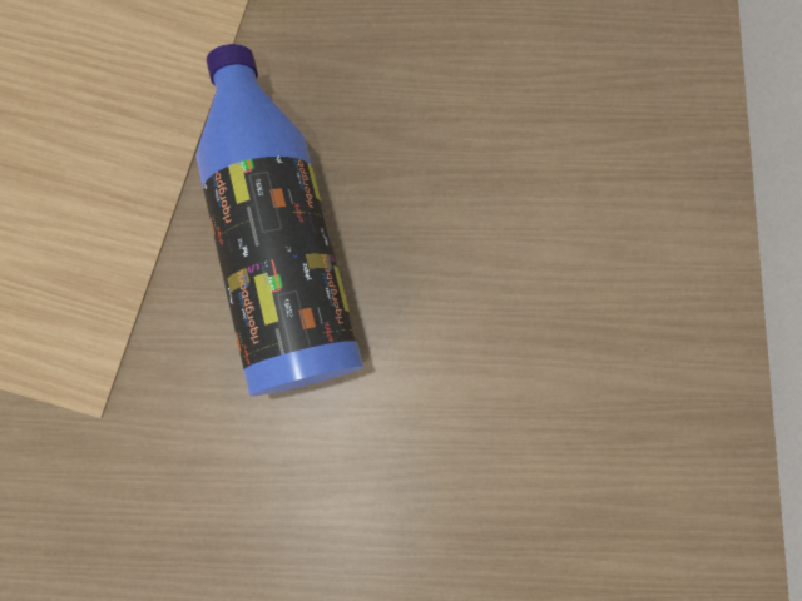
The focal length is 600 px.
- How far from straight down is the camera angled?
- 9 deg
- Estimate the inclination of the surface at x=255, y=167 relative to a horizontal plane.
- 7 deg
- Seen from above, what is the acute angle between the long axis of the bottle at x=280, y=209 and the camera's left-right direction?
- 75 deg
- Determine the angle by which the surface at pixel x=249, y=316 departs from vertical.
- 57 deg
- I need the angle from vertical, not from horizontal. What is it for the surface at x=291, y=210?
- 58 deg
